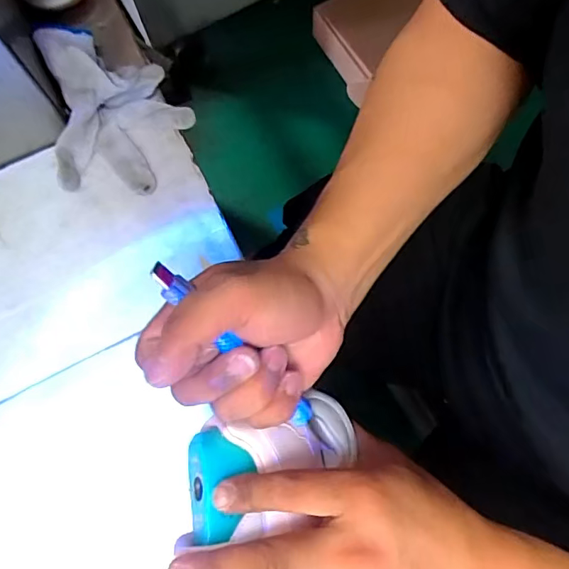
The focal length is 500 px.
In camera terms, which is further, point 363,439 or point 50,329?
point 50,329

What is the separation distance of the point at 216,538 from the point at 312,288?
0.151m

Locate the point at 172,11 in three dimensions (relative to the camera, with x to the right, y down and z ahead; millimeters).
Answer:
(-261, -638, 1174)

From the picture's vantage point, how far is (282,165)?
1283mm

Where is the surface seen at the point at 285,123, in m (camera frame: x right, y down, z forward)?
(0.003, -0.418, 1.307)

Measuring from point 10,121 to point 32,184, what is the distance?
0.180 ft

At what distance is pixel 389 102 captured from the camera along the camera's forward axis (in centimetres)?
32.1

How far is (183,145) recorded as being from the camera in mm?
453

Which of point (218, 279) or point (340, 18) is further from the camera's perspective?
point (340, 18)

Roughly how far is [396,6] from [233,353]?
1253 millimetres

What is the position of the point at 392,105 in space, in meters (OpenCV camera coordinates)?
(0.069, -0.114, 0.318)

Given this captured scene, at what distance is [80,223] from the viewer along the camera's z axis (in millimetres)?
436

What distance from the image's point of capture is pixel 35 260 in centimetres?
43.3

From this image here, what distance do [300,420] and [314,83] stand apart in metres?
1.203

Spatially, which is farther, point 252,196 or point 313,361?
point 252,196

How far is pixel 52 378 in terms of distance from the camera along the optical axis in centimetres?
41.0

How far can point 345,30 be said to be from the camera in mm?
1205

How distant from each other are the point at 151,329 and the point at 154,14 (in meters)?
1.114

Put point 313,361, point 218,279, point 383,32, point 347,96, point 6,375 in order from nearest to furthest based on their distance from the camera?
point 218,279, point 313,361, point 6,375, point 383,32, point 347,96

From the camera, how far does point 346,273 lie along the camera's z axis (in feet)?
0.997

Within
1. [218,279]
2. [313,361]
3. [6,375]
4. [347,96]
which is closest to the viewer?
[218,279]

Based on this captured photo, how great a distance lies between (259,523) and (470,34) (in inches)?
12.60

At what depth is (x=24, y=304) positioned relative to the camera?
42.4cm
